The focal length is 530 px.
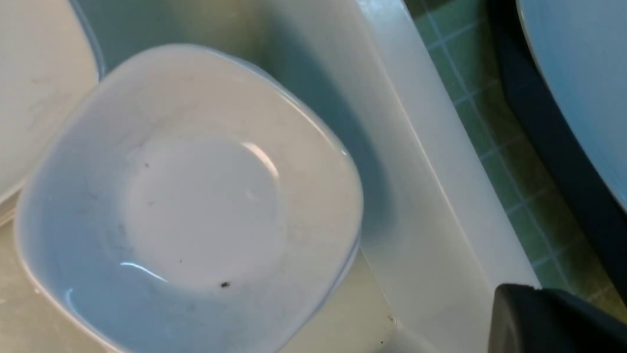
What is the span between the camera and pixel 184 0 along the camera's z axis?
0.324 metres

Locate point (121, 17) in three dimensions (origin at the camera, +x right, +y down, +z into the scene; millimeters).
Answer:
(-112, -93, 318)

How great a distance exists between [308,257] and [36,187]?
0.360ft

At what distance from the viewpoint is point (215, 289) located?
0.234 meters

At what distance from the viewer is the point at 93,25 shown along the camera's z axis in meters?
0.315

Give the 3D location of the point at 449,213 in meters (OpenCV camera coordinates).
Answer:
(0.051, 0.014, 0.195)

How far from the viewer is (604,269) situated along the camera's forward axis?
35.9 centimetres

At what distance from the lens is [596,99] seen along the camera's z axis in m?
0.358

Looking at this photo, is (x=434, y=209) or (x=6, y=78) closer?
(x=434, y=209)

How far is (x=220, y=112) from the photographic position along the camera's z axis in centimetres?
21.9

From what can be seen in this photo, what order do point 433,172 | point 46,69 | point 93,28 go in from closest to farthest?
1. point 433,172
2. point 46,69
3. point 93,28

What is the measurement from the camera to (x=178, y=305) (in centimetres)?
23.2

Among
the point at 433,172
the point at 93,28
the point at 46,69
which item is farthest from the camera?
the point at 93,28

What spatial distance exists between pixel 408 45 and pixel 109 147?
0.126m

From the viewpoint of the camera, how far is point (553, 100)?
0.325 metres

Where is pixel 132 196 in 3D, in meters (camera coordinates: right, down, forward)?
(-0.077, 0.008, 0.232)

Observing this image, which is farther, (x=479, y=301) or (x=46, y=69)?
(x=46, y=69)

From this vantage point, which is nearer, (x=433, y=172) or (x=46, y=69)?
(x=433, y=172)

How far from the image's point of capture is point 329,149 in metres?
0.221

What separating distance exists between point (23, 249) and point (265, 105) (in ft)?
0.355

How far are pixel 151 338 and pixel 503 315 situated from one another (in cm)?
16.6

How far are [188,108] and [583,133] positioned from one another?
0.262 m

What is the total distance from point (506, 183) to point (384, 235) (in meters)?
0.116
